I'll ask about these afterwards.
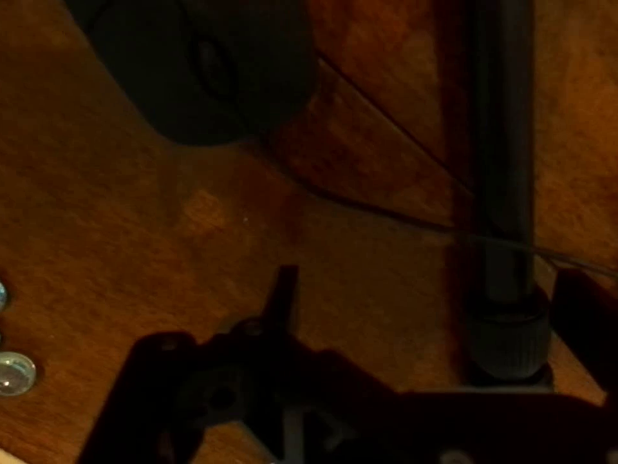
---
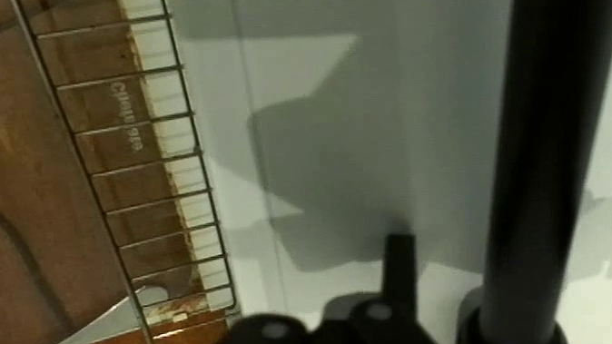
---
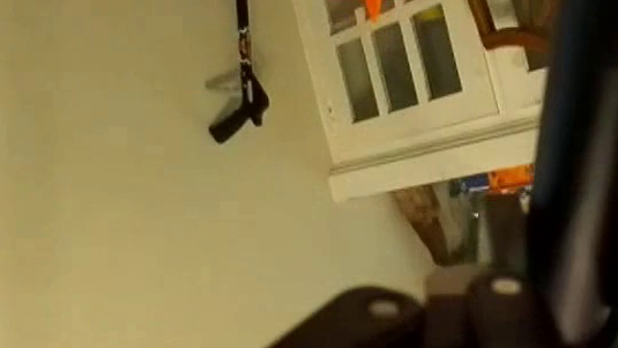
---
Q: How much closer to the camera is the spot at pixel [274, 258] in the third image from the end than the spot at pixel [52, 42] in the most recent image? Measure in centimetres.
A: 183.3
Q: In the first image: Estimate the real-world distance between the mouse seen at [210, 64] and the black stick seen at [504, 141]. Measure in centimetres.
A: 9.7
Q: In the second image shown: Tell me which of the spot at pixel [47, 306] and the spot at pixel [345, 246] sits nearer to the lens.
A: spot at pixel [345, 246]
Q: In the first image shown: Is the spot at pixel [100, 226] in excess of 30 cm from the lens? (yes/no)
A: No.
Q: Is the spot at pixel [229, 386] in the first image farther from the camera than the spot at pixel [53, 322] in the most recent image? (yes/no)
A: No.
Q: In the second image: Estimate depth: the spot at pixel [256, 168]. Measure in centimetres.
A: 14.1
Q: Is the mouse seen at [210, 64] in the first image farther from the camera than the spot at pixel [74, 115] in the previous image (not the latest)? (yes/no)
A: No.
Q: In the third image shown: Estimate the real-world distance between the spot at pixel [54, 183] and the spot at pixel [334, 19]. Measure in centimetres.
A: 125.5
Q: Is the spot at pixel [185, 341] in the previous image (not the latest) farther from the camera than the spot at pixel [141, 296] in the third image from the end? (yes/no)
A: Yes.
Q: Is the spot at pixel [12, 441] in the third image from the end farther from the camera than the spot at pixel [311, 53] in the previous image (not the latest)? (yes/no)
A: Yes.
